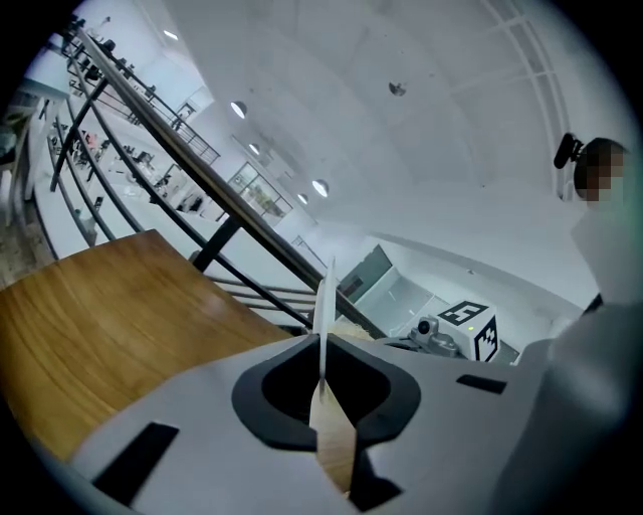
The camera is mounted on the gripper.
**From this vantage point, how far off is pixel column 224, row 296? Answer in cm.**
roughly 48.8 centimetres

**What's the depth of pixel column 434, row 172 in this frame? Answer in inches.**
roughly 88.3 inches

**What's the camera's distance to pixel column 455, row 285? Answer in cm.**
roughly 268.5 centimetres

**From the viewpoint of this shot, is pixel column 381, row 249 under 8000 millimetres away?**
yes

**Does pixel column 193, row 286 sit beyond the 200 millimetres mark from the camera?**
yes

